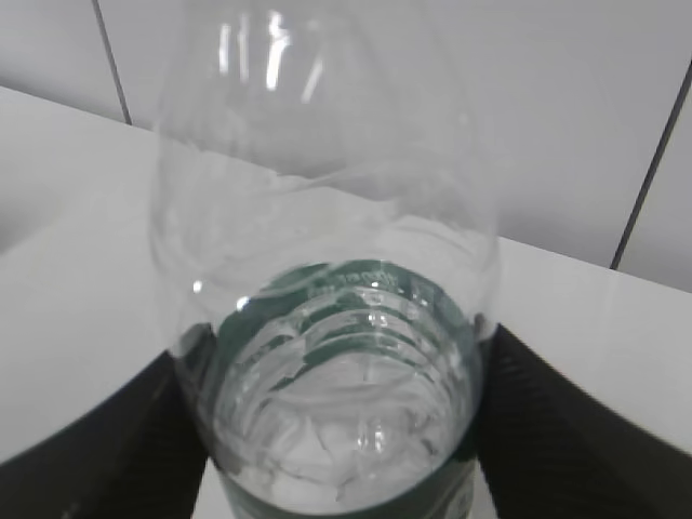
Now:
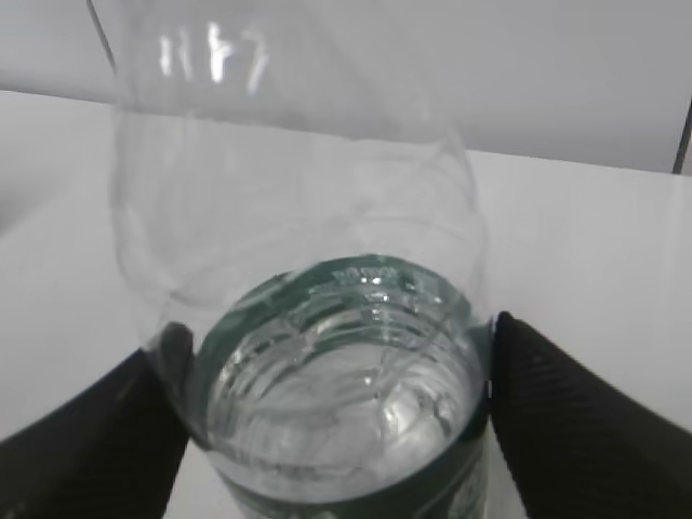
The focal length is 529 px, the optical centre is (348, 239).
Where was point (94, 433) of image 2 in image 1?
on the gripper
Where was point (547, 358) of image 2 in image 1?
on the gripper
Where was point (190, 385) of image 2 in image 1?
on the gripper
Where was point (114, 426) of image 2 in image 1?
on the gripper
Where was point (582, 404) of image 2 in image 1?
on the gripper
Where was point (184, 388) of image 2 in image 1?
on the gripper
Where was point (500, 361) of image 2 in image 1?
on the gripper
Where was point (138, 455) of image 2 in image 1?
on the gripper
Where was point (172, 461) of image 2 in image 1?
on the gripper
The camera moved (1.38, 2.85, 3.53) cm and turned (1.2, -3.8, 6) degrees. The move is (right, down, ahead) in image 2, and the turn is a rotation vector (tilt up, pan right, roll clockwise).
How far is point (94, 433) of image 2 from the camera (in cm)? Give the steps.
In image 1: it moves with the camera, so can't triangulate
Estimated depth ≈ 7.7 cm
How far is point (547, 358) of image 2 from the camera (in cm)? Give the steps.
In image 1: it moves with the camera, so can't triangulate
Estimated depth ≈ 9.7 cm
